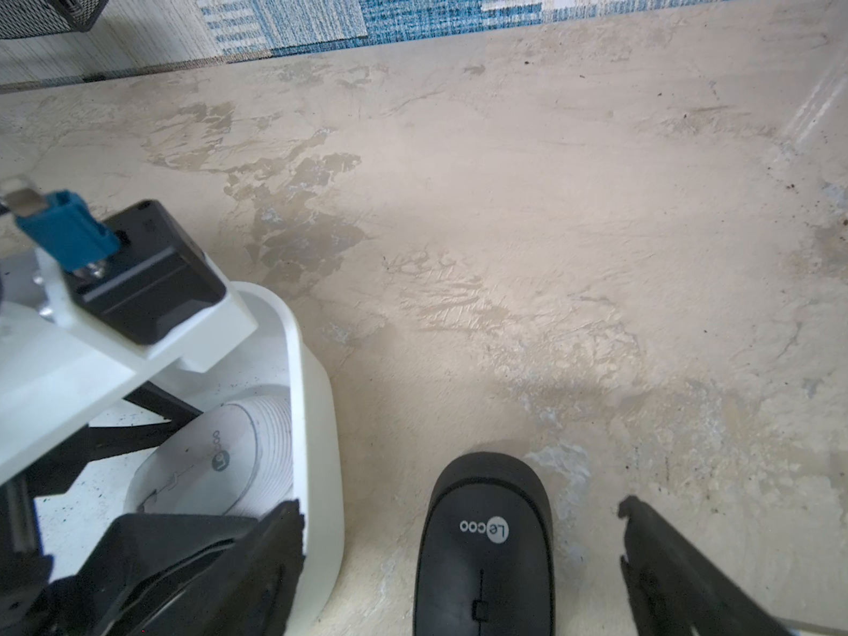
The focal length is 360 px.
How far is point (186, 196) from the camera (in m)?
0.34
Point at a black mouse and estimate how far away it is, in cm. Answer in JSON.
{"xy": [484, 587], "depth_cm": 14.5}
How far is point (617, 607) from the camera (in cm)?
16.1
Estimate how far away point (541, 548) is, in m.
0.15
